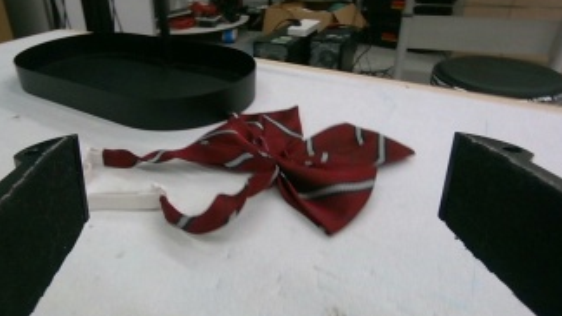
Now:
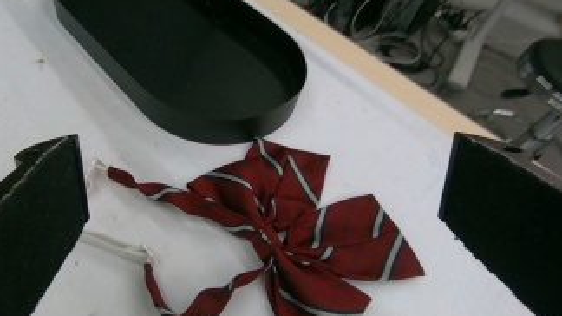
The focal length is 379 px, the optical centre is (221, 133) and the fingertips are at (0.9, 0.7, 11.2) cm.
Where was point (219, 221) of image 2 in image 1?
[218, 163]
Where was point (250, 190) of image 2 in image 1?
[239, 134]
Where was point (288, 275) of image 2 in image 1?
[297, 173]
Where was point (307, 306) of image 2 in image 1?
[324, 188]
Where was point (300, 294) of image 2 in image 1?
[314, 181]
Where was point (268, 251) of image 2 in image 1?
[271, 163]
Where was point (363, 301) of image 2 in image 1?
[372, 170]
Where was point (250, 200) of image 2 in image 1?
[241, 138]
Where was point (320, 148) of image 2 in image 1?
[287, 106]
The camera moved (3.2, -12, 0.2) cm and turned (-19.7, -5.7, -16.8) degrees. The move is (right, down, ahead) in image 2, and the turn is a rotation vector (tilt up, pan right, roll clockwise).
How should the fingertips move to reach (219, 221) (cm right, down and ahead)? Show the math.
Match in image 1: (218, 163)
Lens distortion: small
Corrected for the turn = (218, 163) rotated by (19.7, 5.7, 16.8) degrees = (267, 35)
Parallax in y = 35 - 221 = -186 px
Pixels from centre = 35 - 133 = -98 px
Depth = (focal length × move down - pixels from centre × move ahead) / parallax = (379 × (-12) - (-98) × 0.2) / (-186) = (-4548 - (-19.6)) / (-186) = -4528.4 / (-186) = 24.3 cm
Right of the camera = (x - centre x) × depth / focal length = (219 - 221) × 24.3 / 379 = -0.1 cm
Down from the camera = (y - centre y) × depth / focal length = (221 - 133) × 24.3 / 379 = 5.6 cm
From the fingertips = (right, down, depth) - fingertips = (-0.1, 5.6, 24.3) - (0.9, 0.7, 11.2) = (-1.0, 4.9, 13.1) cm
Between the fingers? no
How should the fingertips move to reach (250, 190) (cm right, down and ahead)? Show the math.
Match in image 1: (239, 134)
Lens distortion: small
Corrected for the turn = (239, 134) rotated by (19.7, 5.7, 16.8) degrees = (298, 11)
Parallax in y = 11 - 190 = -179 px
Pixels from centre = 11 - 133 = -122 px
Depth = (focal length × move down - pixels from centre × move ahead) / parallax = (379 × (-12) - (-122) × 0.2) / (-179) = (-4548 - (-24.4)) / (-179) = -4523.6 / (-179) = 25.3 cm
Right of the camera = (x - centre x) × depth / focal length = (250 - 221) × 25.3 / 379 = 1.9 cm
Down from the camera = (y - centre y) × depth / focal length = (190 - 133) × 25.3 / 379 = 3.8 cm
From the fingertips = (right, down, depth) - fingertips = (1.9, 3.8, 25.3) - (0.9, 0.7, 11.2) = (1.0, 3.1, 14.1) cm
Between the fingers? no
